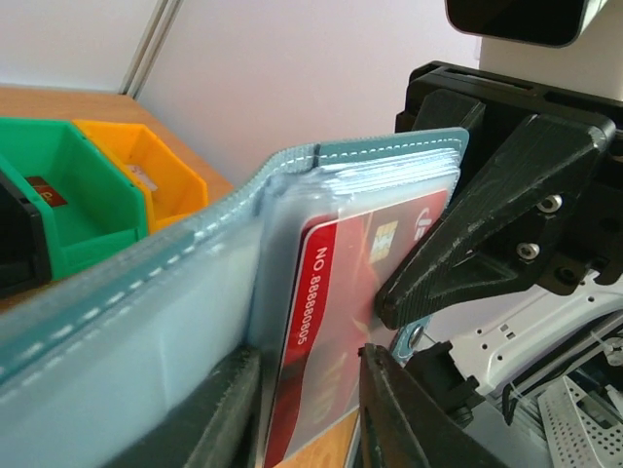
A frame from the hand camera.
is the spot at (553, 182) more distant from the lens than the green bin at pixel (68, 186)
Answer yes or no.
No.
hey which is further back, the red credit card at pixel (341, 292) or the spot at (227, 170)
The spot at (227, 170).
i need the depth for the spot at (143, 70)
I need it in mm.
803 millimetres.
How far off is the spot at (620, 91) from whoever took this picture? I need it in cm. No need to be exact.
13 centimetres.
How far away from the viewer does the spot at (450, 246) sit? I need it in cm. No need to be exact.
11 centimetres.
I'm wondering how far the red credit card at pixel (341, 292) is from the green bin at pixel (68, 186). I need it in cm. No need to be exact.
50 centimetres.
